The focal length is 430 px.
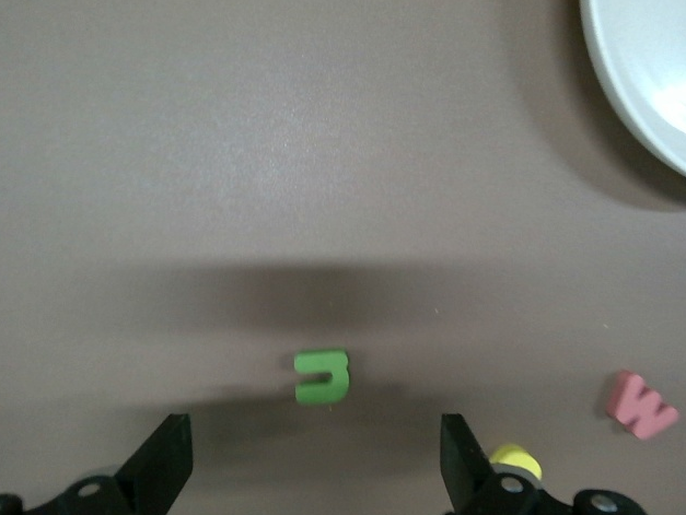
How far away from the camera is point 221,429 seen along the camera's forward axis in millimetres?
192

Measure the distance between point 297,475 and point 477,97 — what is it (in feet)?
0.64

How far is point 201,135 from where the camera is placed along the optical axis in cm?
18.0

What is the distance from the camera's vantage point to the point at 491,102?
0.20m

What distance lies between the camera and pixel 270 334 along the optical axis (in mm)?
191

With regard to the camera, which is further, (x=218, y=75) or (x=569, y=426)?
(x=569, y=426)

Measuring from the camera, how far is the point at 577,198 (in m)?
0.20

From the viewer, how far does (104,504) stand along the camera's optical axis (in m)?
0.10

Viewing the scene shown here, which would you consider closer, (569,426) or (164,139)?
(164,139)

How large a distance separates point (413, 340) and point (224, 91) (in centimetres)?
13.9

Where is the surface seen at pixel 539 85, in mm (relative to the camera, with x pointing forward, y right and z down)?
(197, 92, -80)

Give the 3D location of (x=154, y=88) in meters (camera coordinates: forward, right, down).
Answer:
(0.176, -0.078, -0.071)

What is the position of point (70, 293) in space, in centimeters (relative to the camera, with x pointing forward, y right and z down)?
(17.9, -11.6, 1.5)

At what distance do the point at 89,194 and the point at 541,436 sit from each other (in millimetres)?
241

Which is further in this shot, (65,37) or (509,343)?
(509,343)

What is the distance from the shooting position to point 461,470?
0.396ft

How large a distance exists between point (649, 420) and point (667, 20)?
193 millimetres

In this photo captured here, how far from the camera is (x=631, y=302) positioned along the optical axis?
21.4 centimetres

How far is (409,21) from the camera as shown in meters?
0.19

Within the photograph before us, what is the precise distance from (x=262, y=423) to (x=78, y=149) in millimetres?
143

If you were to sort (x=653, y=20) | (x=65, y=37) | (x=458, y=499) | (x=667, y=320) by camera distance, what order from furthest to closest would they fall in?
(x=667, y=320)
(x=653, y=20)
(x=65, y=37)
(x=458, y=499)

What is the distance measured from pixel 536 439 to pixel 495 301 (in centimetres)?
7.6

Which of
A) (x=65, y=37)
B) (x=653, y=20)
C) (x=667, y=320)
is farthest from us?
(x=667, y=320)
